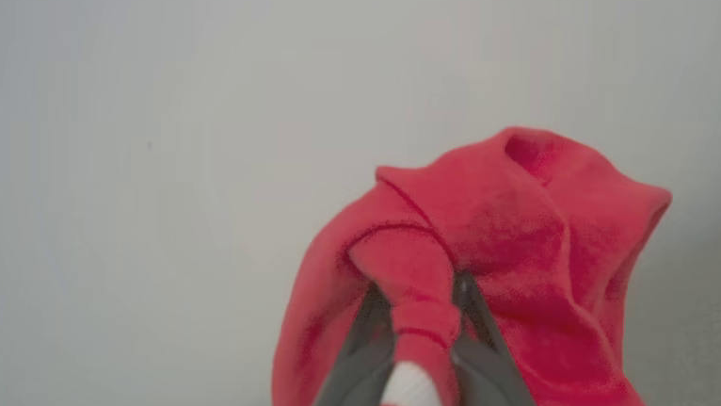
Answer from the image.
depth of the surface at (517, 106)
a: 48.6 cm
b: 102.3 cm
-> a: 48.6 cm
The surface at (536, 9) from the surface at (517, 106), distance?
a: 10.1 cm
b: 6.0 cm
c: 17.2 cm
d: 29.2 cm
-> a: 10.1 cm
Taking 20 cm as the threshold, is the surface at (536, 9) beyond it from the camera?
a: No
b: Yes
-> b: Yes
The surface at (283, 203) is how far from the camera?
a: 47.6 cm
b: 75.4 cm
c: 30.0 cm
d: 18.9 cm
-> a: 47.6 cm
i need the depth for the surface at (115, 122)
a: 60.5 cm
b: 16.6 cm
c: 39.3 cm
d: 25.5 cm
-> c: 39.3 cm
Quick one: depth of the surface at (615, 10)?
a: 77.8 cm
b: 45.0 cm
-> b: 45.0 cm
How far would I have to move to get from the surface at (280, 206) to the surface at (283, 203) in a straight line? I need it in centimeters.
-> 0.5 cm.
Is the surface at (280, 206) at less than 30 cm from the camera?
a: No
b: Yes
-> a: No
